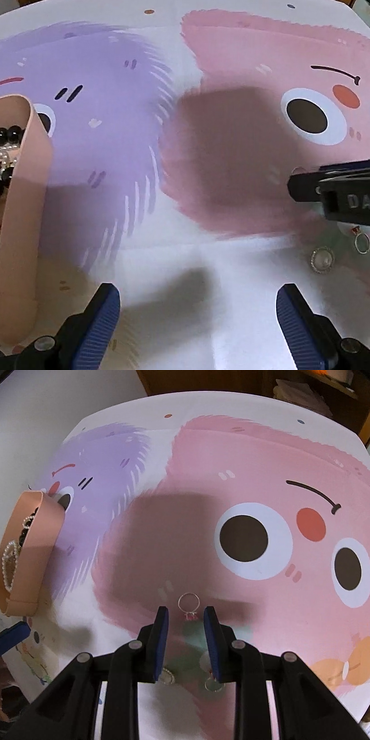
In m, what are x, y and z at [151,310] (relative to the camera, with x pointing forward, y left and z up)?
(0.159, 0.021, -0.076)

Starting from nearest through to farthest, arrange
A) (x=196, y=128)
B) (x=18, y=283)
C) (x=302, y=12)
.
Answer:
(x=18, y=283), (x=196, y=128), (x=302, y=12)

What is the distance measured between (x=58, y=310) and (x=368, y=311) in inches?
8.61

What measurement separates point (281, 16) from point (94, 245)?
1.204ft

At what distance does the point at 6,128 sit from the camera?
0.674 ft

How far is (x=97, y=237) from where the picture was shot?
0.179 m

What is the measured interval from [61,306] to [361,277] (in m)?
0.213

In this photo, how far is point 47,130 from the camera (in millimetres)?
219

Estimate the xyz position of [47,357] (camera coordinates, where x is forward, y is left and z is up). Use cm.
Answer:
(6.3, 4.1, -4.9)

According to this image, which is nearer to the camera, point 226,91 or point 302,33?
point 226,91

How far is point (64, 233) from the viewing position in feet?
0.587

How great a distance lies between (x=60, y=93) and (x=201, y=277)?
20.6 cm

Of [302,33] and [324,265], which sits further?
[302,33]

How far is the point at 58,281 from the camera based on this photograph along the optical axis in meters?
0.164

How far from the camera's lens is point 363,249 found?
18.0 cm

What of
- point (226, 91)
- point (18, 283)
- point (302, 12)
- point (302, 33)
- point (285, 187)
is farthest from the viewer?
point (302, 12)

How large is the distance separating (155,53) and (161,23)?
6.5 centimetres

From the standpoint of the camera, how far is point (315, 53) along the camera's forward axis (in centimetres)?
28.7

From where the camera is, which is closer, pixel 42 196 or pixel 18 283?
pixel 18 283

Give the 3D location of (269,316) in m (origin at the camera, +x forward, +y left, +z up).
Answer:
(0.159, -0.054, -0.082)

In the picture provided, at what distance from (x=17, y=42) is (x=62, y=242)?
29.0 centimetres

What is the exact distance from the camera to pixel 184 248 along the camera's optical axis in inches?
6.98

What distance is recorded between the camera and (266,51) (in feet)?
0.912
